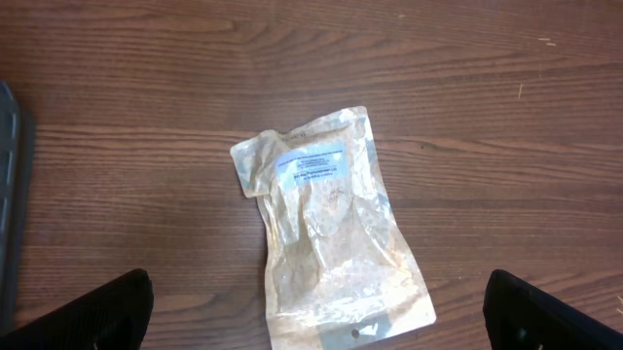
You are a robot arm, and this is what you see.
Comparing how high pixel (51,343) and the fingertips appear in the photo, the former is lower.
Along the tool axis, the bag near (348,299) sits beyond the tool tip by 14.5 centimeters.
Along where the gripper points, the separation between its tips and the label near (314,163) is 21.0 centimeters.
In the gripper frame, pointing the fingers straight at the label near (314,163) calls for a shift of 0.2 centimeters right and 5.2 centimeters down.
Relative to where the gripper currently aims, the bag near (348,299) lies 3.4 centimeters right and 16.4 centimeters down.
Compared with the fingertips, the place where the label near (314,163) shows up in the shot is higher.
